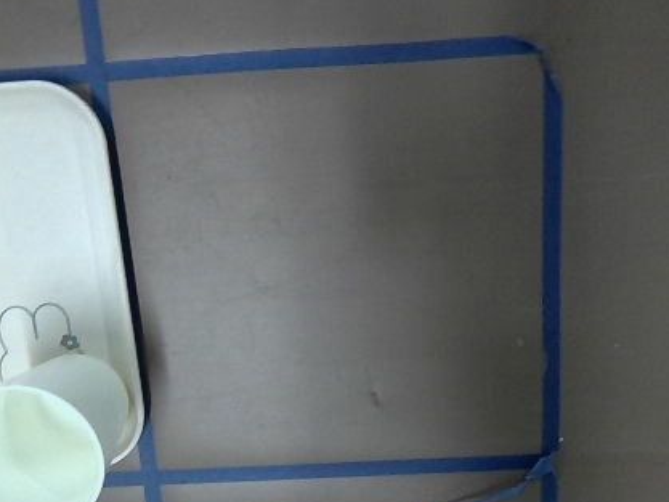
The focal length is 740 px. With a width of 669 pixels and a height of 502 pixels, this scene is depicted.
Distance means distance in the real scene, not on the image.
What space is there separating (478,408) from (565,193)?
132mm

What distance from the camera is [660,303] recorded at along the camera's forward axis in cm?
42.0

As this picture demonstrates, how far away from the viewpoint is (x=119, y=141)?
15.95 inches

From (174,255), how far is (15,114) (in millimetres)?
111

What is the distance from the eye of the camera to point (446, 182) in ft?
1.340

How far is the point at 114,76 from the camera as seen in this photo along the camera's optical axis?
1.310 ft

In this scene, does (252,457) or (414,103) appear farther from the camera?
(252,457)

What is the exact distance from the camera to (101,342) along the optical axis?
424 mm

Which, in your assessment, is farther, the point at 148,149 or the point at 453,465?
the point at 453,465

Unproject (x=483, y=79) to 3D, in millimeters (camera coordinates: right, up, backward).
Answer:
(78, 90, -398)

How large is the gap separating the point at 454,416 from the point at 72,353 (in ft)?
0.740

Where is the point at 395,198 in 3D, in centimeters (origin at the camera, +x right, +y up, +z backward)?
(3.3, 2.9, -41.0)

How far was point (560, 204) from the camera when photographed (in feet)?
1.346

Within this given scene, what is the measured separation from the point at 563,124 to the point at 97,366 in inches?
11.30

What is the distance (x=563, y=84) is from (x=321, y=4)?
133mm

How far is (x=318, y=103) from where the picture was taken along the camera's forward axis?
401 millimetres

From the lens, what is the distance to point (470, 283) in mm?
419

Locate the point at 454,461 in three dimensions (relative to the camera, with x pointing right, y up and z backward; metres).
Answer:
(0.072, -0.125, -0.438)

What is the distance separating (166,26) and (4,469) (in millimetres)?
247

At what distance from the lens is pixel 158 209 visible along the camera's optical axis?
412mm

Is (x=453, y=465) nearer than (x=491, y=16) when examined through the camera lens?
No
